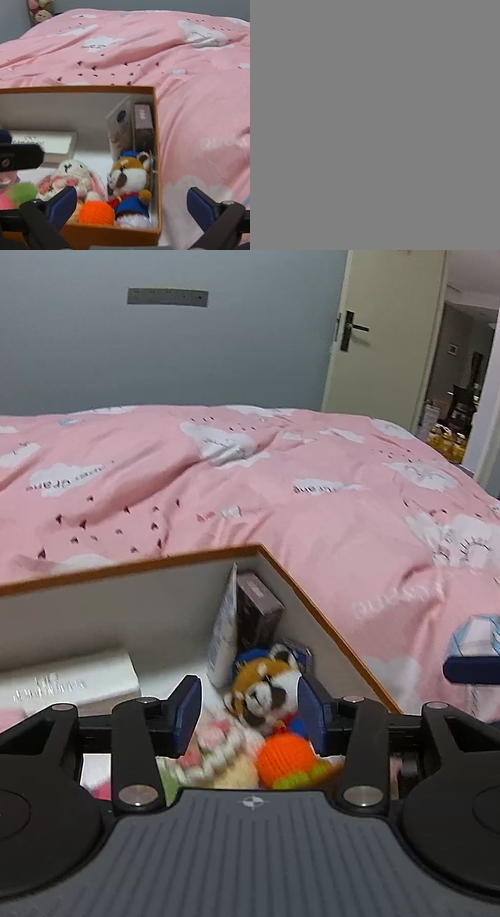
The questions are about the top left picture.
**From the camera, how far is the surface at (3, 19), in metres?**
1.674 m

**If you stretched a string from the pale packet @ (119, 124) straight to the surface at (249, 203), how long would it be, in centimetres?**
19.5 cm

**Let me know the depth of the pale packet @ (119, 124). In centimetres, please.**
31.1 cm

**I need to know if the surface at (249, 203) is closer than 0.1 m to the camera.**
No

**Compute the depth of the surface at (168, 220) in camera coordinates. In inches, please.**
10.7 in

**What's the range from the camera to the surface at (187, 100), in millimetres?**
363 mm

